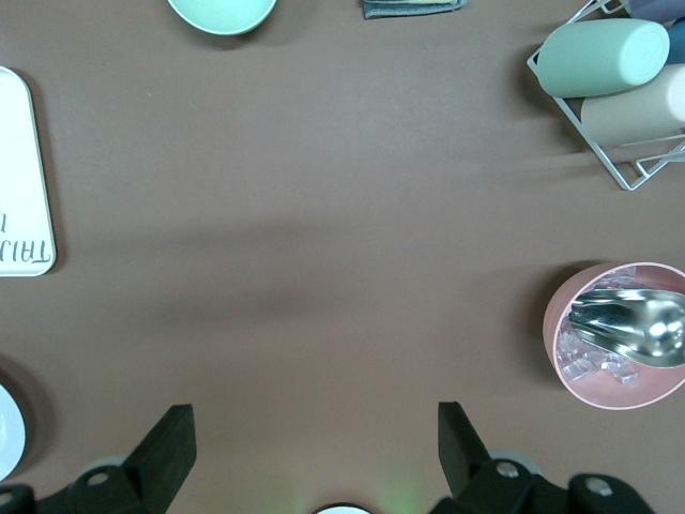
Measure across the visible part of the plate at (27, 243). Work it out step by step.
Physical span ≈ 24.2 cm
Edges: (27, 89), (27, 275)
Span in pixels = 275 - 89 = 186 px
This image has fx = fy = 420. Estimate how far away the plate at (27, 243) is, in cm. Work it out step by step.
Distance = focal length * physical span / span in pixels = 420 * 24.2 / 186 = 54.6 cm
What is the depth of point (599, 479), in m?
0.10
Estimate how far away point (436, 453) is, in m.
0.64
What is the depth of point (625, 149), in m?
0.54
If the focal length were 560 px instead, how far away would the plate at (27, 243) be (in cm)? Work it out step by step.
Distance = focal length * physical span / span in pixels = 560 * 24.2 / 186 = 72.9 cm
